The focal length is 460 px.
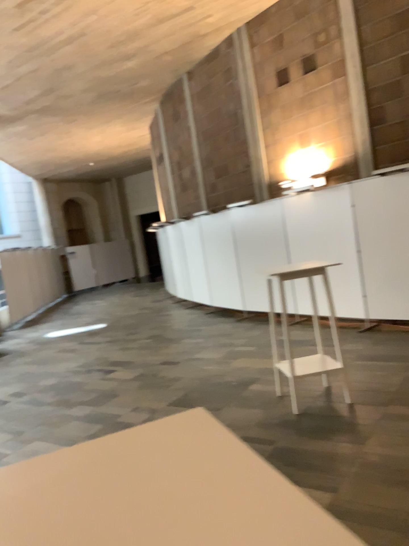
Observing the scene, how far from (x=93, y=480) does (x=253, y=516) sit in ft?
1.02

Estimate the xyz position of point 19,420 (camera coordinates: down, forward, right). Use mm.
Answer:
(1525, 4566, -1838)

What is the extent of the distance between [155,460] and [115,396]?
4.15 meters

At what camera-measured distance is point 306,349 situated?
491cm

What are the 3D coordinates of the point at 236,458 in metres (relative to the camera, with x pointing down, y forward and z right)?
(0.33, 0.79, 0.06)

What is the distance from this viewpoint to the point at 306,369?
4.41 m

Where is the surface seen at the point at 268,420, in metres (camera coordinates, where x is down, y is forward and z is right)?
(1.23, 3.67, 0.52)

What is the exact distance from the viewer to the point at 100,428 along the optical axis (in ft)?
13.4

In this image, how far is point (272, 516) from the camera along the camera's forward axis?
0.63m

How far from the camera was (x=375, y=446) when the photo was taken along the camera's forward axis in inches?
121

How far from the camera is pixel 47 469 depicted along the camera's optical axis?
0.87 meters

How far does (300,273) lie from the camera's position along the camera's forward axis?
3850mm

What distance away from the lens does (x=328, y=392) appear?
13.3ft

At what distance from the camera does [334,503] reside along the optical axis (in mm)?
2498
